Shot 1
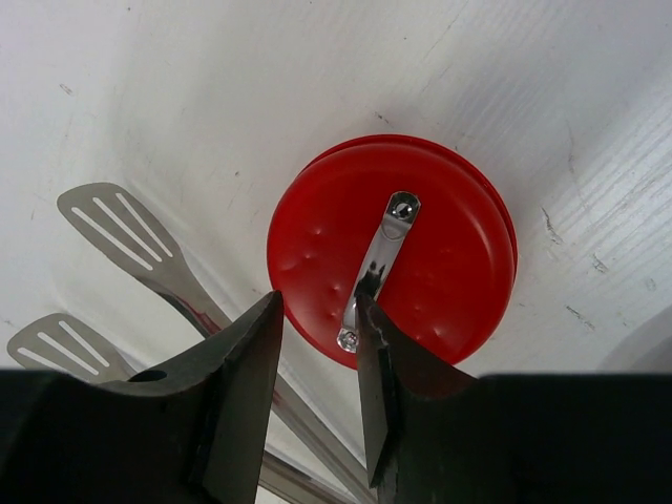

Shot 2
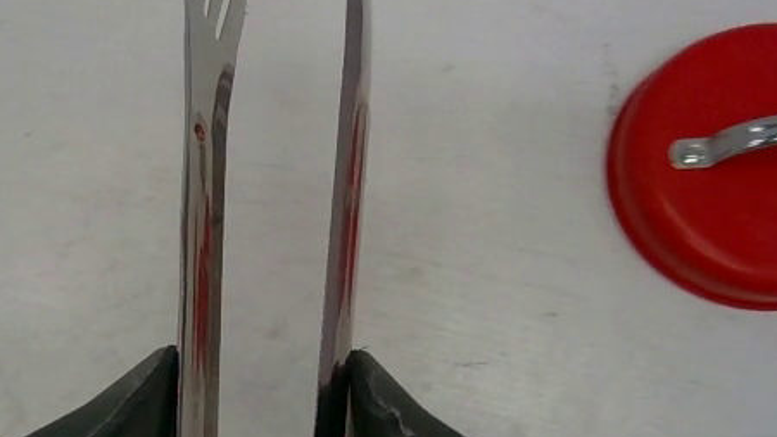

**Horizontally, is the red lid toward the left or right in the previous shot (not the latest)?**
Right.

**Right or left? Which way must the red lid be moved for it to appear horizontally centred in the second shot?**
Left.

